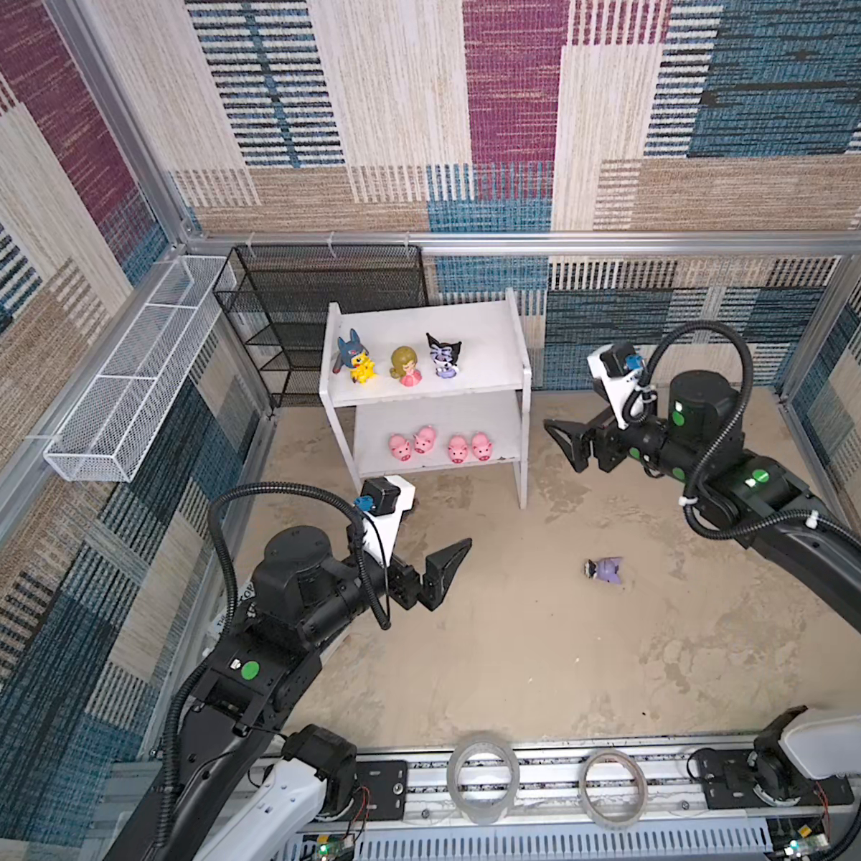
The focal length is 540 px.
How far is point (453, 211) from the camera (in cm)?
94.4
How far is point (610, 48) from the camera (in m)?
0.751
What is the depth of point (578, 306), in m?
1.112
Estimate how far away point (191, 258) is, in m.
0.949
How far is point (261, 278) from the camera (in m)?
1.031
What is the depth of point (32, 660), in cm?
65.2
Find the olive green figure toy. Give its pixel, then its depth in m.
(403, 357), 0.753 m
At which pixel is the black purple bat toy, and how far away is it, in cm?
(444, 354), 74.9 cm
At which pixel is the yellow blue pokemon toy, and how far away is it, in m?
(353, 355), 0.749 m
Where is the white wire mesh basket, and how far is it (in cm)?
(106, 433), 71.7 cm
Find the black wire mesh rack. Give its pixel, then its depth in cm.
(280, 297), 106.4 cm
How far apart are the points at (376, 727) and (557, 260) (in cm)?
84.8
